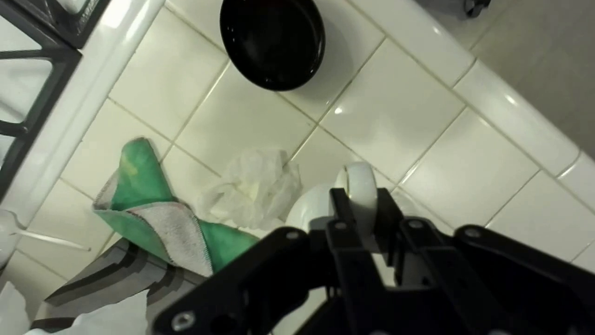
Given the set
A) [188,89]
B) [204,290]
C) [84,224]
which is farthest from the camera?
[84,224]

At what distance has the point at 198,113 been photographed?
36.4 cm

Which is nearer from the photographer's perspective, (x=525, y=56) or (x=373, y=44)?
(x=373, y=44)

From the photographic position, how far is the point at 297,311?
1.381ft

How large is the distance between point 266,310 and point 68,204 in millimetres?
386

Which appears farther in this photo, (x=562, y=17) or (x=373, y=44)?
(x=562, y=17)

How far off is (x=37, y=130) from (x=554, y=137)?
21.89 inches

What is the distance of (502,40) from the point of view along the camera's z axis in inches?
48.52

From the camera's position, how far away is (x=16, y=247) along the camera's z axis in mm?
411

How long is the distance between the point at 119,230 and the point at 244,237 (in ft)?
0.44

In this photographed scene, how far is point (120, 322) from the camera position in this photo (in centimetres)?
25.2

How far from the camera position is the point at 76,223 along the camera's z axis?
399 millimetres

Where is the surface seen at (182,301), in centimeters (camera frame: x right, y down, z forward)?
(-3.1, 3.5, 9.1)

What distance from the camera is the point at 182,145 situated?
1.223ft

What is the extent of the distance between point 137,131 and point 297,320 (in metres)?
0.29

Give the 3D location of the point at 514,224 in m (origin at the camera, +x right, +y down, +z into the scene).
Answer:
(0.240, 0.060, 0.382)

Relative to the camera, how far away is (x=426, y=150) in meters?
0.36

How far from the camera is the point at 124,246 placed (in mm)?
374

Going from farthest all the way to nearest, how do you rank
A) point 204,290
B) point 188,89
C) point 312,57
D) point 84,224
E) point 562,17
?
1. point 562,17
2. point 84,224
3. point 188,89
4. point 312,57
5. point 204,290

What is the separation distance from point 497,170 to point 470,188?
0.110 ft

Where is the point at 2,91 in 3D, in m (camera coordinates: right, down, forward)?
(-0.332, -0.088, 0.382)

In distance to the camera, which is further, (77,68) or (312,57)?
(77,68)

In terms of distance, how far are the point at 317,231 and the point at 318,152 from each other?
239 millimetres
